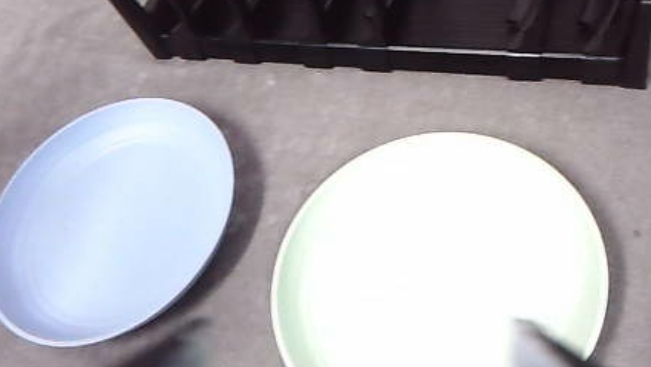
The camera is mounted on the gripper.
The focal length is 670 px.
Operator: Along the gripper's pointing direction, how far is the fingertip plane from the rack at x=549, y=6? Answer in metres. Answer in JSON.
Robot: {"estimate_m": 0.389}
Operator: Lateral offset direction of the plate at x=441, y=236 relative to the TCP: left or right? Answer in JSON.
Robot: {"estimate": "right"}
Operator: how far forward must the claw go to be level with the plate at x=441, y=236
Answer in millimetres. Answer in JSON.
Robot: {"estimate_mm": 281}
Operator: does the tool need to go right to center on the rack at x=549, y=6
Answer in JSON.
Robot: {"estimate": true}
